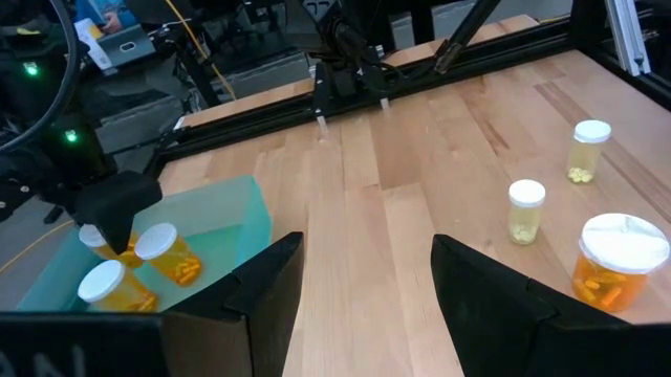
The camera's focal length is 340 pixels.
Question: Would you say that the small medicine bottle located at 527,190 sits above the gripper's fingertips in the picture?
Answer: Yes.

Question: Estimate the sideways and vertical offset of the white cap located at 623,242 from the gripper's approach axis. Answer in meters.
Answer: In the tool frame, pointing the fingers straight at the white cap located at 623,242 calls for a shift of 0.177 m right and 0.051 m down.

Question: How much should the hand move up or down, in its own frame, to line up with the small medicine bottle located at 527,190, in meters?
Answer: For the arm to point straight at the small medicine bottle located at 527,190, its up/down shift in gripper coordinates is 0.038 m down.

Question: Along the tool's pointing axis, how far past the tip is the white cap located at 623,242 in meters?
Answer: Only counting the approach direction, the white cap located at 623,242 is forward of the fingertip plane by 0.101 m.

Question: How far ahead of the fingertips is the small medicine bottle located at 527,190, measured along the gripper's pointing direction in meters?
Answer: Ignoring sideways offset, the small medicine bottle located at 527,190 is ahead of the fingertips along the gripper's pointing direction by 0.167 m.

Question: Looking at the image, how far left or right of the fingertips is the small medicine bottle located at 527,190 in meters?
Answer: The off-center distance of the small medicine bottle located at 527,190 from the gripper centerline is 0.146 m right.

